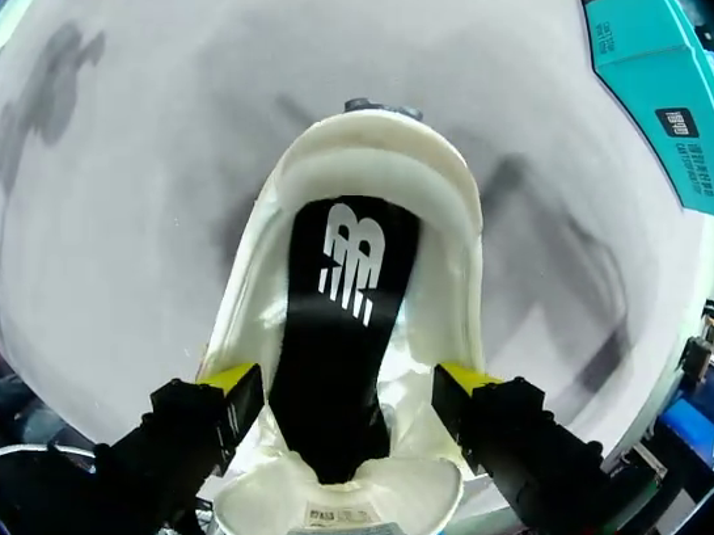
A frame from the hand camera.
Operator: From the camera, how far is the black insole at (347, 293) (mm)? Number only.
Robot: 135
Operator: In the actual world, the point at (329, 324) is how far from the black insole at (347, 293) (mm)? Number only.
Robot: 18
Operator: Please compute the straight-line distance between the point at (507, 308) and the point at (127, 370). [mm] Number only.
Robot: 337
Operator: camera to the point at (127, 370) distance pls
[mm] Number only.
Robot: 178
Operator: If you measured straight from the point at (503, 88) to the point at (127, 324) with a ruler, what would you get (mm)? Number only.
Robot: 352
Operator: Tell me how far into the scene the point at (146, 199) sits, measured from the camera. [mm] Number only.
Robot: 151
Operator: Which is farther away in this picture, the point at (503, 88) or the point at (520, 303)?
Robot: point at (520, 303)
